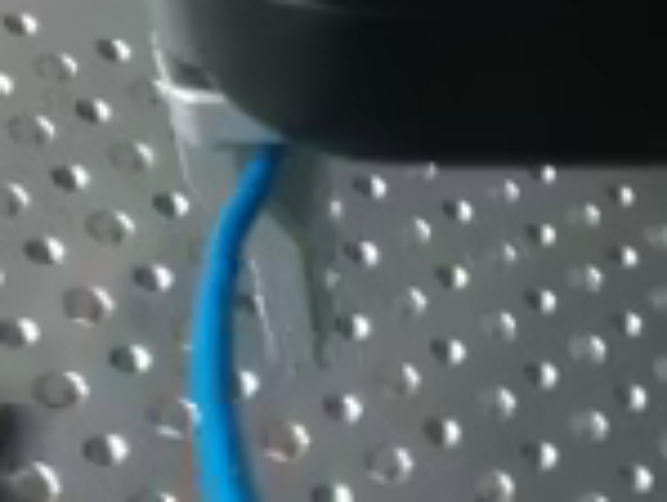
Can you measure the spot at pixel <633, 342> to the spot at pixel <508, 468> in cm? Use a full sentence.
The vector from the spot at pixel <633, 342> to the spot at pixel <508, 468> has a length of 4.8 centimetres.
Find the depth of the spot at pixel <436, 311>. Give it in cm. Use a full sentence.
The z-distance from the camera to the spot at pixel <436, 311> is 27.7 centimetres.
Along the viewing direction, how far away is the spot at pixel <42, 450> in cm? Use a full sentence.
The distance from the camera to the spot at pixel <42, 450> is 23.5 centimetres.
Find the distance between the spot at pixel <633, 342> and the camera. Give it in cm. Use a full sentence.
In this image, the depth of the spot at pixel <633, 342> is roughly 28.5 centimetres.
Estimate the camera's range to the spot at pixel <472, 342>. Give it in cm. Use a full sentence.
From where the picture was taken, the spot at pixel <472, 342> is about 27.4 centimetres away.
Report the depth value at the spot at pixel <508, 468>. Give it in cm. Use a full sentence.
In camera coordinates, the spot at pixel <508, 468> has a depth of 25.6 centimetres.
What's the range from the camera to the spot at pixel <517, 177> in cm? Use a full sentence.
From the viewpoint of this photo, the spot at pixel <517, 177> is 31.1 centimetres away.
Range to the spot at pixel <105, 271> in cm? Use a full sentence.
From the viewpoint of this photo, the spot at pixel <105, 271> is 26.3 centimetres away.
